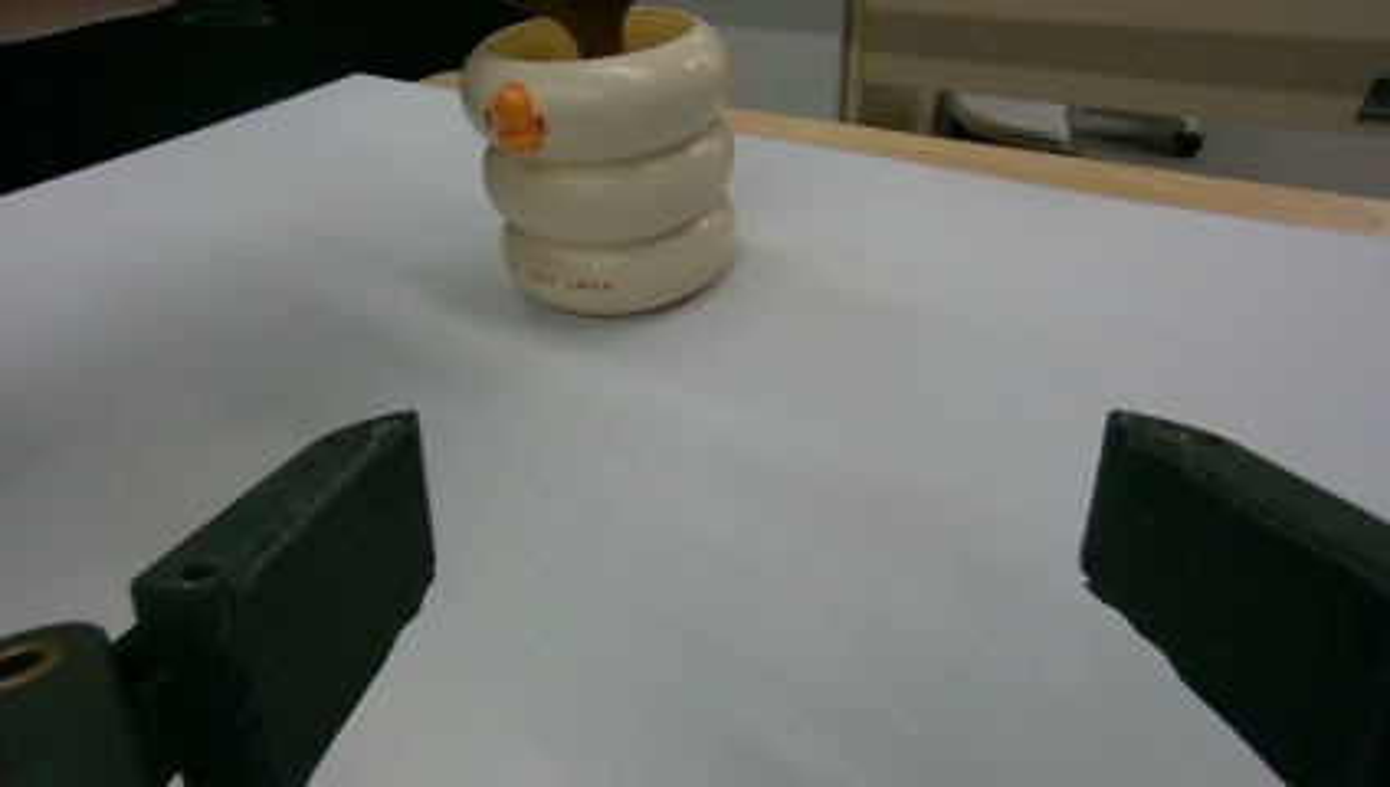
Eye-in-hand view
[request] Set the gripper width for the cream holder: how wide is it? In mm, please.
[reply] around 94 mm
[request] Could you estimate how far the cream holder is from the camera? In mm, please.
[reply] around 247 mm
